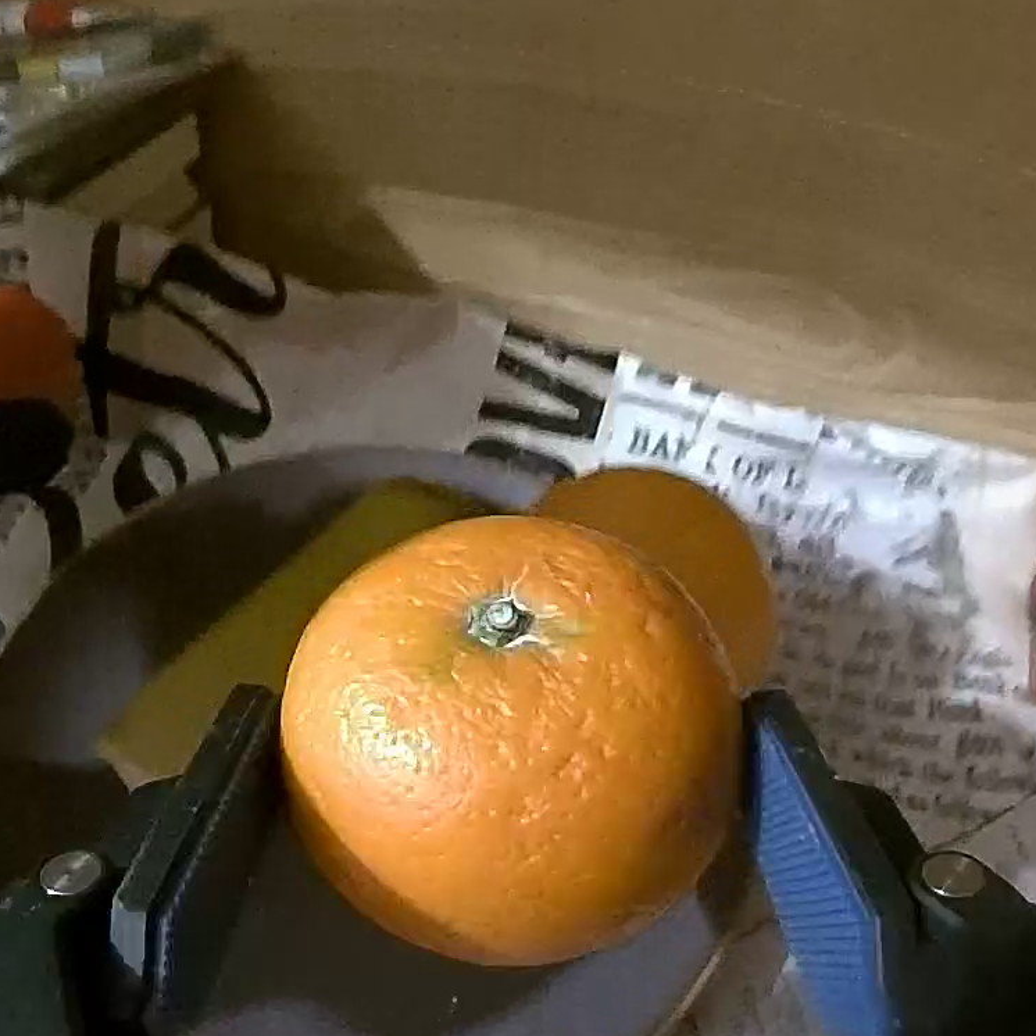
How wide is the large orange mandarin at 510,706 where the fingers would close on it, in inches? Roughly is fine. Roughly 2 in
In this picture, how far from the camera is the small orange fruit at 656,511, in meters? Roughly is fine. Roughly 0.18 m
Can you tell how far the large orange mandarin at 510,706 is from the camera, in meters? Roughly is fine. Roughly 0.10 m
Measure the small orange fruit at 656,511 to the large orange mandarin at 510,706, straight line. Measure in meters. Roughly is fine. Roughly 0.09 m
